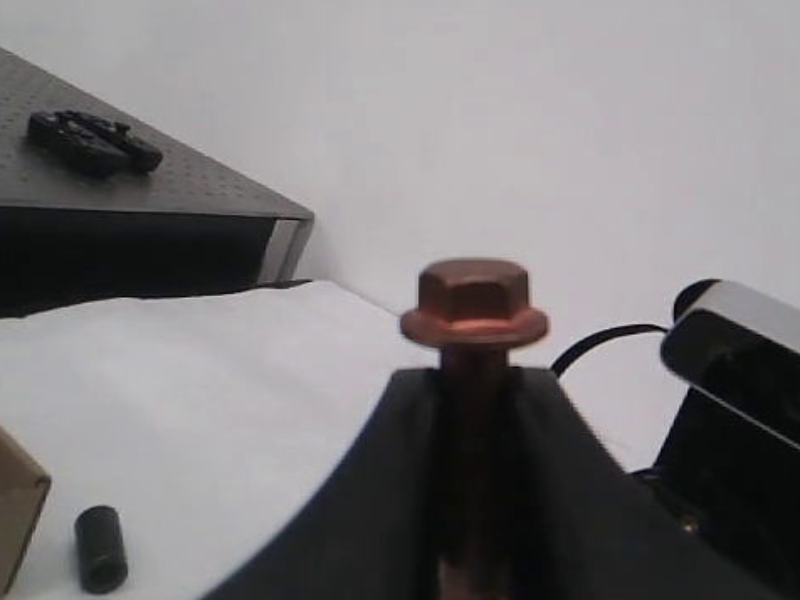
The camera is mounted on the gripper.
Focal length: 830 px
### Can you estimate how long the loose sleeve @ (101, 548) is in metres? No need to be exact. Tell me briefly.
Around 0.04 metres, longest side.

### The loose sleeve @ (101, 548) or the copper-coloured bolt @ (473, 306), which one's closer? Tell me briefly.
The closer one is the copper-coloured bolt.

